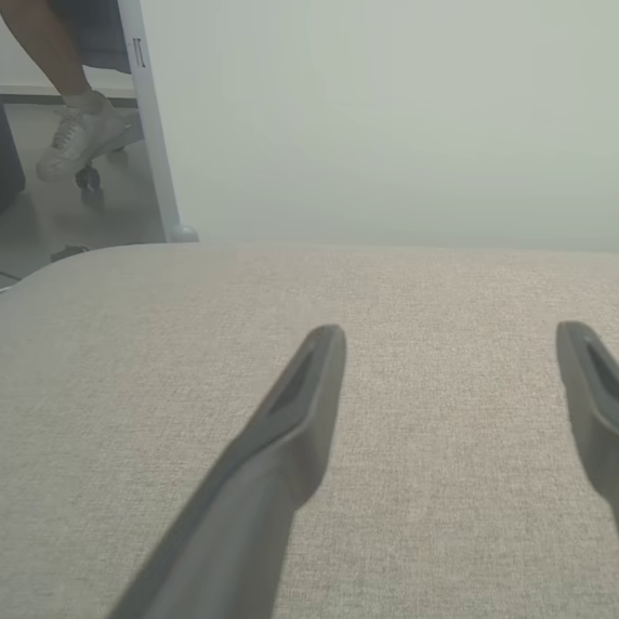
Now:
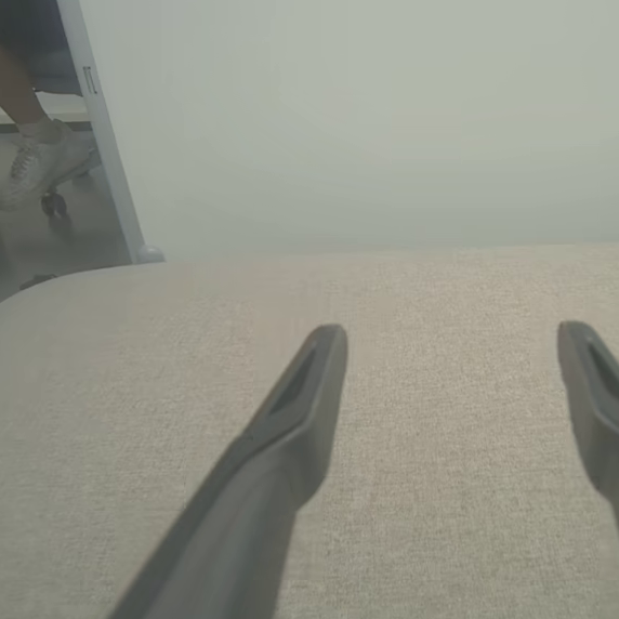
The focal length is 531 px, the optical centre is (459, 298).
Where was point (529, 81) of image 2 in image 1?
[584, 84]
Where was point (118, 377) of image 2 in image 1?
[158, 358]
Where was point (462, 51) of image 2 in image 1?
[518, 48]
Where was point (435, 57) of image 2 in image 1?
[490, 53]
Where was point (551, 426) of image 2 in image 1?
hidden
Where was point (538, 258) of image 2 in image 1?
[593, 266]
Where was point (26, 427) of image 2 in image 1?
[61, 405]
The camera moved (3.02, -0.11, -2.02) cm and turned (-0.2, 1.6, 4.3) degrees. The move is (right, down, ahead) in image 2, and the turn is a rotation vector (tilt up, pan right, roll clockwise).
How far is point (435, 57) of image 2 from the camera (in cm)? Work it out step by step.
Same point in image 1: (490, 53)
Lens distortion: small
Corrected for the turn = (490, 53) rotated by (0.2, -1.6, -4.3) degrees = (457, 50)
Parallax in x = 457 − 435 = 22 px
Pixels from centre = 457 − 459 = -2 px
Depth = (focal length × move right − pixels from centre × move ahead) / parallax = (531 × 3.02 − (-2) × (-2.02)) / 22 = (1603.62 − 4.04) / 22 = 1599.58 / 22 = 72.7 cm
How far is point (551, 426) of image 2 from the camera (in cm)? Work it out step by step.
Same point in image 1: hidden, so can't triangulate
Depth by eye ≈ 30.6 cm
